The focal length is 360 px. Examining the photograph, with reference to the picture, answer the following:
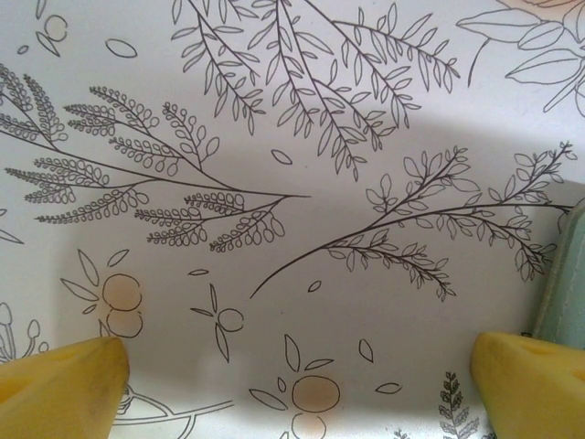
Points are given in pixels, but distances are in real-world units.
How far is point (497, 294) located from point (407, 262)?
0.025 m

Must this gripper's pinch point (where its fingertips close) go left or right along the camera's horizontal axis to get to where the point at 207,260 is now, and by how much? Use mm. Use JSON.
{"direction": "left", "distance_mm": 25}

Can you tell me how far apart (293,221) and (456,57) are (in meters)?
0.056

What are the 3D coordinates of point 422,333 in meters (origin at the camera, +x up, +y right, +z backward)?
(-0.030, 0.033, -0.093)

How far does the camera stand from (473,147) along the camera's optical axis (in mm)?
88

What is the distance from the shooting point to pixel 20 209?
91 millimetres

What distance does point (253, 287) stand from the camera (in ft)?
0.303

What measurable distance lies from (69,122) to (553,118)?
0.396 ft

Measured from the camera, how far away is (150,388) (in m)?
0.096

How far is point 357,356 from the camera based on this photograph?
3.70 inches

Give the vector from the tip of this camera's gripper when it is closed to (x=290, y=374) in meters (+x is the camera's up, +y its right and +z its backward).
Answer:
(-0.007, -0.003, -0.001)

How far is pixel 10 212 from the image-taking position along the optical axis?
9.1 centimetres

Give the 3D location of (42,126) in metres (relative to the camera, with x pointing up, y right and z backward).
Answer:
(0.024, -0.064, -0.089)

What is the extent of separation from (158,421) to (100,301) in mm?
37

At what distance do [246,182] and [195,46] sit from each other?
0.035 m

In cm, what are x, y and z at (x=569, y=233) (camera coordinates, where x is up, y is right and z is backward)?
(-0.3, 6.9, -8.9)

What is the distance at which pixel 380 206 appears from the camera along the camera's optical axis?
90 mm

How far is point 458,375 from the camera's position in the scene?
9.4cm

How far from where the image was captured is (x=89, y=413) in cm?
7.8

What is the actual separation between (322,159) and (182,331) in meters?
0.058

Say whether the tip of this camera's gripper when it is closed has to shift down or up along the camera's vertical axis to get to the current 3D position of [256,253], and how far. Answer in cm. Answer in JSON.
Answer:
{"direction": "up", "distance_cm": 2.6}

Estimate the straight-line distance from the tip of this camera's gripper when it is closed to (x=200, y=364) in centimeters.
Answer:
2.8
